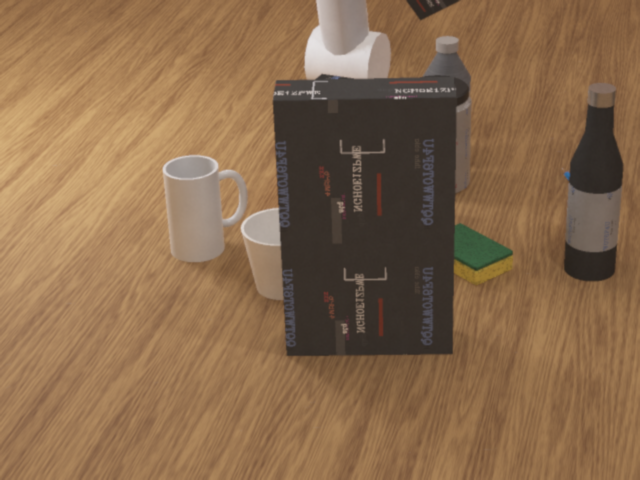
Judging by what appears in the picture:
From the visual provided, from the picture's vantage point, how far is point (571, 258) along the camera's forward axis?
159.2cm

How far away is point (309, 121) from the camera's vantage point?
134.1cm

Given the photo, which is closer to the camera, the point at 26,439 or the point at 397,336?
the point at 26,439

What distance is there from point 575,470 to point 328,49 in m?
0.81

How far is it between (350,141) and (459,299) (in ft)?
0.99

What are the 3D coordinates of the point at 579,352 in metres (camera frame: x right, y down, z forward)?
(0.279, 0.121, 1.464)

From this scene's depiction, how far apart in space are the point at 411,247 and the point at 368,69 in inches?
21.19

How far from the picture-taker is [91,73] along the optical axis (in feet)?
7.28

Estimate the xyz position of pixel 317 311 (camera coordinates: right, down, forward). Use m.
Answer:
(-0.003, 0.076, 1.447)

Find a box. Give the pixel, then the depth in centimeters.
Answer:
(367, 214), 138.9 centimeters

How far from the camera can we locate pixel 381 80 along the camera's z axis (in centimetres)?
136.5

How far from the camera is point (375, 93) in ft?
4.38

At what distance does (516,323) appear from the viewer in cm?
151.9

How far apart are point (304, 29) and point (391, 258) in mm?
1030

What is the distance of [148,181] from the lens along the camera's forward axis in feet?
6.11

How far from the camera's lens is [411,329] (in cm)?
145.4

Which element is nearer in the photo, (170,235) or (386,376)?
(386,376)

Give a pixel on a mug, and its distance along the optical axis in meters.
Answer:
[198, 207], 1.629 meters

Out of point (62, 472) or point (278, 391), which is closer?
point (62, 472)
